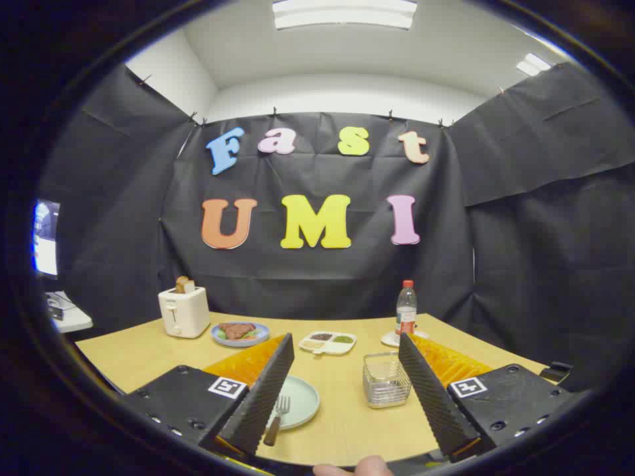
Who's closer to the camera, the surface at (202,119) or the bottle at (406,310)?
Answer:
The bottle at (406,310).
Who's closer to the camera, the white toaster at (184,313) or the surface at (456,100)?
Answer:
The white toaster at (184,313).
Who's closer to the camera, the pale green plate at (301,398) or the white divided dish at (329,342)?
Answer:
The pale green plate.
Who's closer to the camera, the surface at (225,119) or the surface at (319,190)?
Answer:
The surface at (319,190).
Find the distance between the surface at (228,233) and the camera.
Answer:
~106.8 centimeters.
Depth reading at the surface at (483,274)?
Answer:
~85.0 centimeters.
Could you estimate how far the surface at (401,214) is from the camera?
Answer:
~106.2 centimeters.
